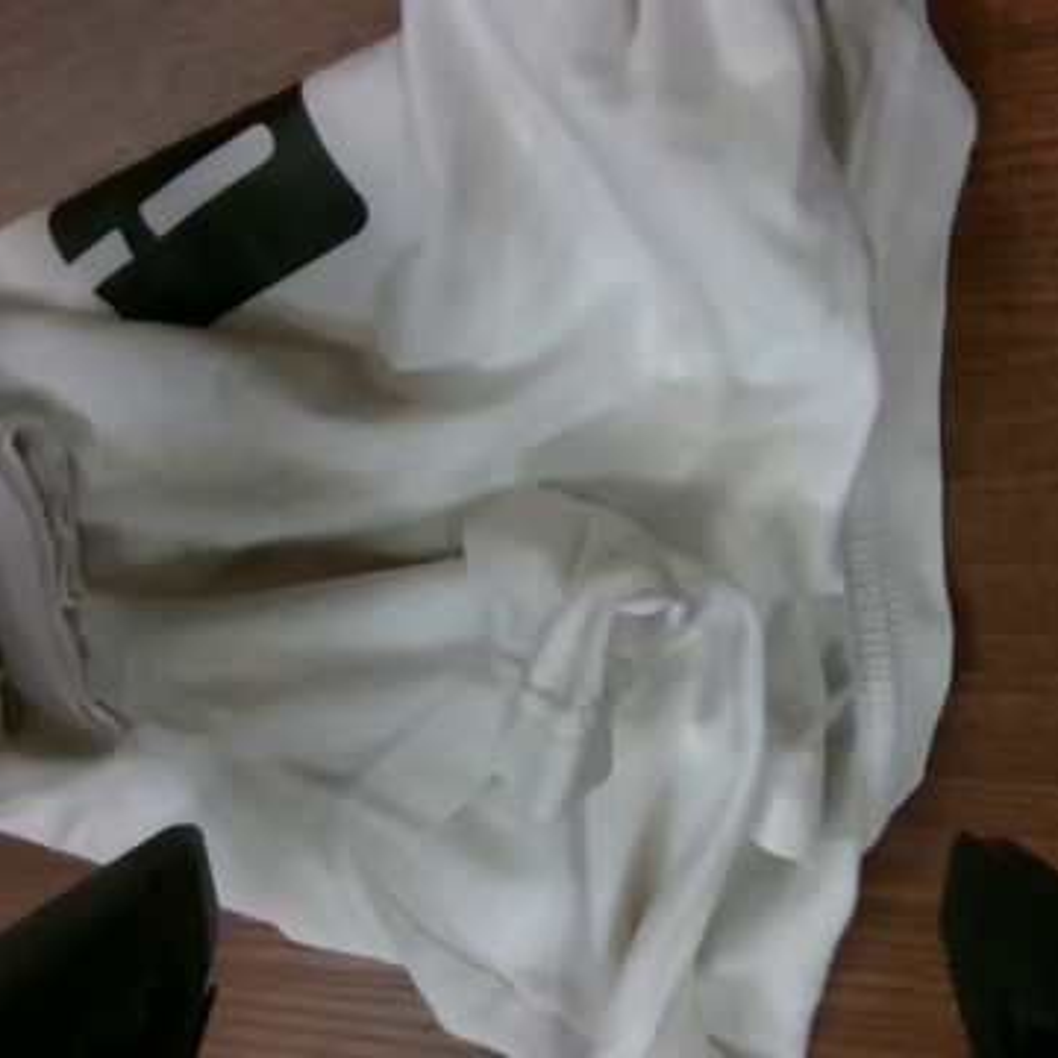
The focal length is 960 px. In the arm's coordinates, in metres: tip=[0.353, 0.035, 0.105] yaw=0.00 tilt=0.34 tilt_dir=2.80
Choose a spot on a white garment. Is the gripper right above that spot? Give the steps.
White garment: at (539, 750)
Spot straight below the gripper: (766, 554)
Gap right in the picture: about -0.044 m
Gap up in the picture: about -0.045 m
Picture right, in the arm's axes = (cos(yaw), sin(yaw)) = (cos(0.00), sin(0.00)) = (1.000, 0.000)
Picture up, in the arm's axes = (-sin(yaw), cos(yaw)) = (0.000, 1.000)
Move = gap right * picture right + gap up * picture up = -0.044 * (1.000, 0.000) + (-0.045) * (0.000, 1.000) = (-0.044, -0.045) m
Goal = tip + move = (0.353, 0.035) + (-0.044, -0.045) = (0.309, -0.010) m
Distance to move = sqrt((-0.044)^2 + (-0.045)^2) = 0.063 m
Lined up (within 0.02 m)? 0.063 >= 0.02, so no
